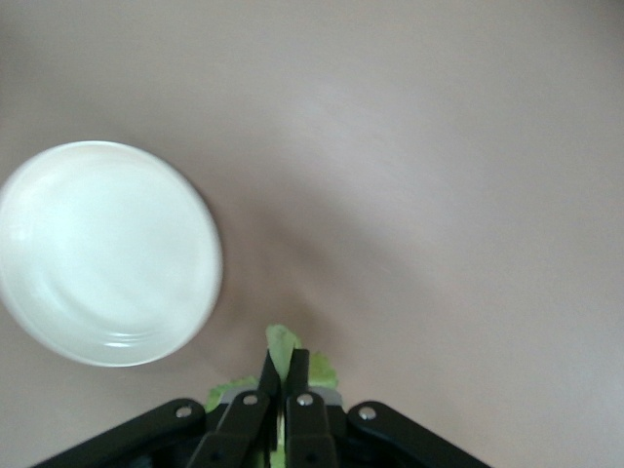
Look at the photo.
Please report the distance between the lens and the surface at (131, 115). ~32.5 cm
Please report the distance between the lens and the green lettuce leaf located at (284, 343). ~15.9 cm
Please report the distance between the lens and the surface at (286, 41). ~31.2 cm
Please report the distance between the lens and the surface at (484, 87). ~31.3 cm
Please report the distance between the lens and the surface at (303, 291). ~34.7 cm
Please report the distance between the lens and the surface at (260, 36). ~31.2 cm
Work out how far the surface at (70, 19) is from the camera's viewpoint. ~31.4 cm
Quick one: depth of the surface at (542, 425)? ~36.3 cm
